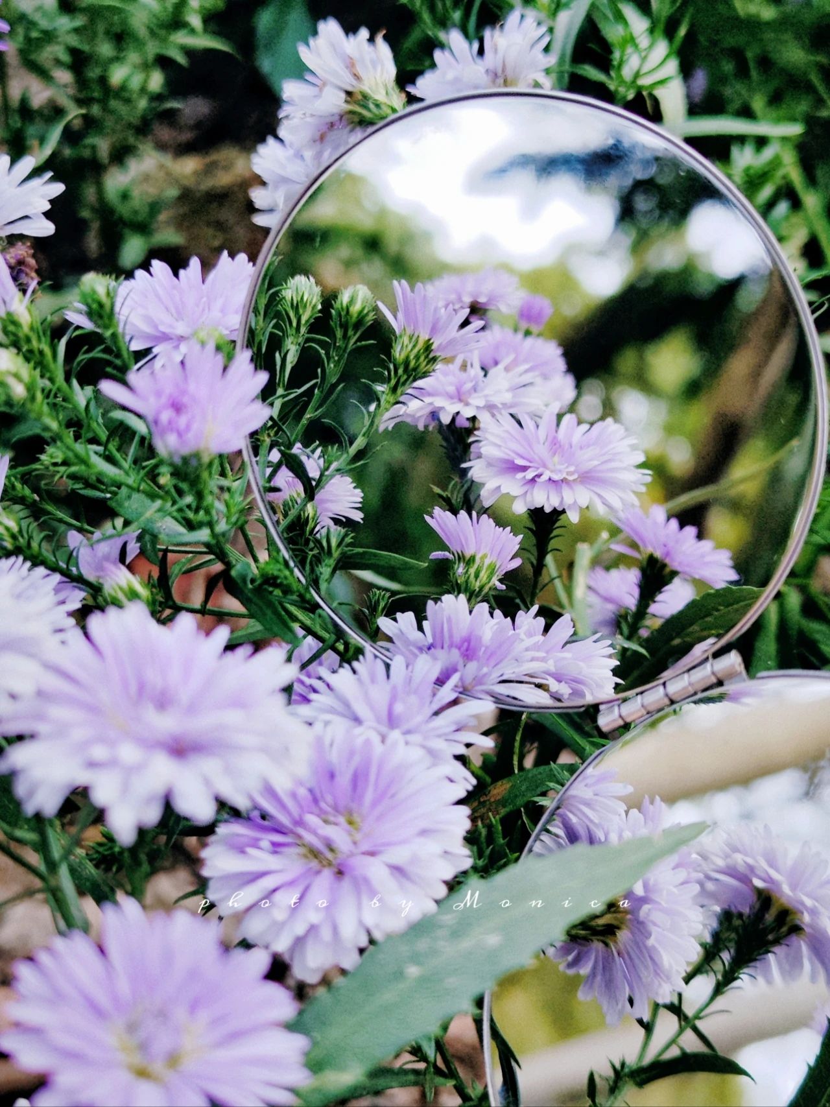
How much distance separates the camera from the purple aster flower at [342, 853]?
Roughly 11.2 cm.
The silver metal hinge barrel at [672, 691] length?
Roughly 2.0 cm.
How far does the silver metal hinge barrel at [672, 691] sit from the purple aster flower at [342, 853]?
Roughly 5.4 cm.
